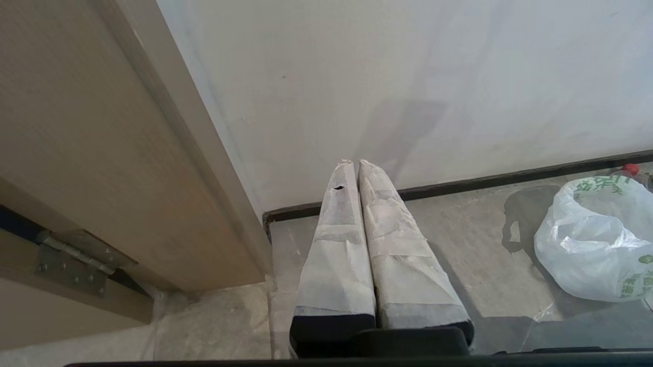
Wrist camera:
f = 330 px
measured depth of the surface at (44, 197) (millimeters) = 384
the surface at (536, 90) vs the surface at (497, 245) farther = surface at (497, 245)
measured depth of the surface at (370, 141) (millimeters) = 648
the surface at (370, 141) distance from the surface at (178, 313) (millimeters) = 550
depth reading for the surface at (237, 76) (millimeters) = 472
the surface at (178, 313) range from camera (millimeters) = 719
d(the surface at (44, 197), the surface at (497, 245)) (millimeters) = 854
point-to-point distance the surface at (237, 76)–the surface at (597, 259) (millimeters) = 716
